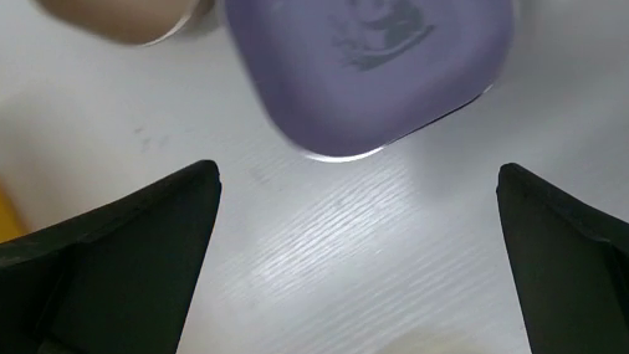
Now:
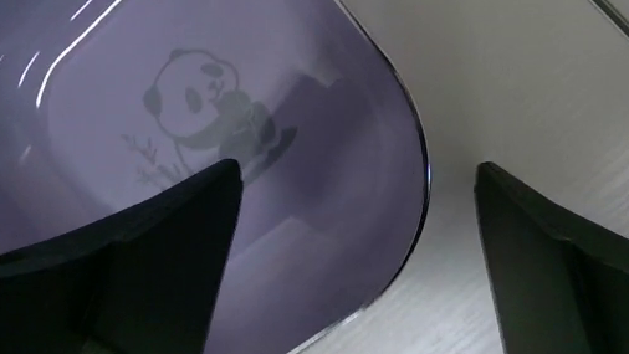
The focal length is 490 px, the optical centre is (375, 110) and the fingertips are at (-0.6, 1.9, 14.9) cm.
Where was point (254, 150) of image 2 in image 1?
[407, 35]
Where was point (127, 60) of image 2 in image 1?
out of view
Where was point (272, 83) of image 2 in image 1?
out of view
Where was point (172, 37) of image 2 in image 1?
out of view
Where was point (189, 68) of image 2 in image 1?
out of view
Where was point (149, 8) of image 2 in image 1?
out of view
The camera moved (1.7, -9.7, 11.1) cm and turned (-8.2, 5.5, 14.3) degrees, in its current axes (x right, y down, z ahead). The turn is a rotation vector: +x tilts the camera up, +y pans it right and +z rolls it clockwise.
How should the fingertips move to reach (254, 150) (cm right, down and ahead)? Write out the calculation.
In image 1: (407, 35)
Lens distortion: small
Without the rotation = (407, 35) rotated by (8.2, -5.5, -14.3) degrees = (331, -38)
Parallax in y = -38 − 150 = -188 px
Pixels from centre = -38 − 110 = -148 px
Depth = (focal length × move down − pixels from centre × move ahead) ÷ parallax = (490 × (-9.7) − (-148) × 11.1) ÷ (-188) = (-4753 − (-1642.8)) ÷ (-188) = -3110.2 ÷ (-188) = 16.5 cm
Right of the camera = (x − centre x) × depth ÷ focal length = (254 − 375) × 16.5 ÷ 490 = -4.1 cm
Down from the camera = (y − centre y) × depth ÷ focal length = (150 − 110) × 16.5 ÷ 490 = 1.3 cm
Offset = (right, down, depth) − fingertips = (-4.1, 1.3, 16.5) − (-0.6, 1.9, 14.9) = (-3.5, -0.6, 1.6) cm
Between the fingers? maybe
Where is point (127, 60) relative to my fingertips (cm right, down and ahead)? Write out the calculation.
In image 1: out of view, so can't triangulate
Depth by eye ≈ 16.6 cm
Right of the camera = (x − centre x) × depth ÷ focal length = (127 − 375) × 16.6 ÷ 490 = -8.4 cm
Down from the camera = (y − centre y) × depth ÷ focal length = (60 − 110) × 16.6 ÷ 490 = -1.7 cm
Offset = (right, down, depth) − fingertips = (-8.4, -1.7, 16.6) − (-0.6, 1.9, 14.9) = (-7.8, -3.6, 1.7) cm
Between the fingers? no
